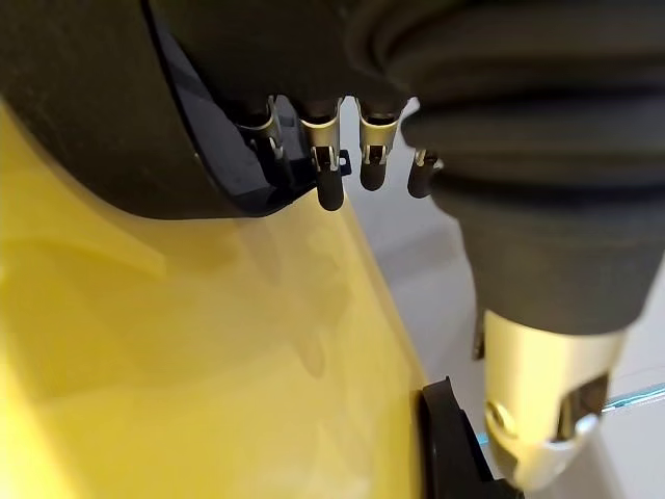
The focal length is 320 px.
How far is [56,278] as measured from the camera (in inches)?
2.85

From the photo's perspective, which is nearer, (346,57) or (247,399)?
(346,57)

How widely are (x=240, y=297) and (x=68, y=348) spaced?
61 millimetres

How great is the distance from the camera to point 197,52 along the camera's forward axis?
0.074 metres

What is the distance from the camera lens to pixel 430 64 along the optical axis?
0.168ft

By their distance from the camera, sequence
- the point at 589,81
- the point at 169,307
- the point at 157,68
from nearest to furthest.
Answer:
1. the point at 589,81
2. the point at 157,68
3. the point at 169,307

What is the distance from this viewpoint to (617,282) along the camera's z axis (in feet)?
0.172

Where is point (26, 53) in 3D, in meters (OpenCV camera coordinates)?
(-0.066, -0.046, 0.068)

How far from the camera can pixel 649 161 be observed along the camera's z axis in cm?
4.4

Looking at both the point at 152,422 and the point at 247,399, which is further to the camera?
the point at 247,399

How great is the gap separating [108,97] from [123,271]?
4.2 centimetres

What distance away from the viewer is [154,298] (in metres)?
0.093

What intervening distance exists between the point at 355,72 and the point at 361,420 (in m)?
0.169

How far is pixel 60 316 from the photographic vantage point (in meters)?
0.071

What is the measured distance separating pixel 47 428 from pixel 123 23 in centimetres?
7.8

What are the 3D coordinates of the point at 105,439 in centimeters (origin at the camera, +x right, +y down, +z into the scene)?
(-5.0, 3.6, 6.9)

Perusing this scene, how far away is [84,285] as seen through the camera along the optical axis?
0.077 m

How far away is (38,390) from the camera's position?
0.204ft

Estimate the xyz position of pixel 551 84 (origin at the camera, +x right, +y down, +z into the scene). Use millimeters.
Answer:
(29, -25, 44)

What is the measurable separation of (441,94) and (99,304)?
0.286ft

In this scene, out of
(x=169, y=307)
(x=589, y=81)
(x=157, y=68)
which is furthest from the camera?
(x=169, y=307)

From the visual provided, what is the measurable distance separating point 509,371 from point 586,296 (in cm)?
2.3
